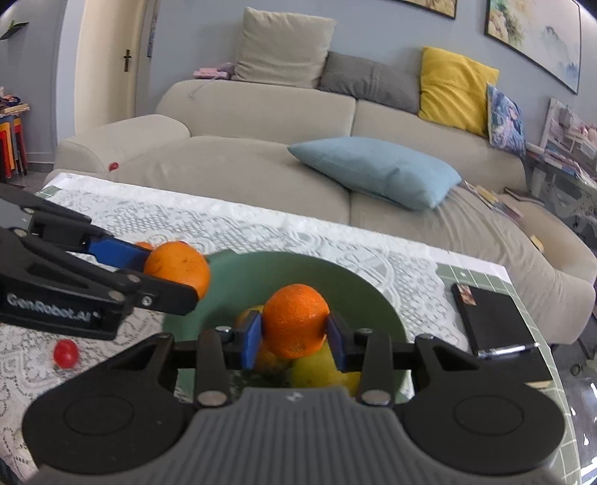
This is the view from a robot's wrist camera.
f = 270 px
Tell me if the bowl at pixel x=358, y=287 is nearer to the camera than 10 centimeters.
no
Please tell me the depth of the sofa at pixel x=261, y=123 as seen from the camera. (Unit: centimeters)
117.6 centimeters
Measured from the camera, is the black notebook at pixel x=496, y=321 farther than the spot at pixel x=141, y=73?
no
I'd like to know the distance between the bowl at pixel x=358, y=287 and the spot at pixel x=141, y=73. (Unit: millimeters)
3182 millimeters
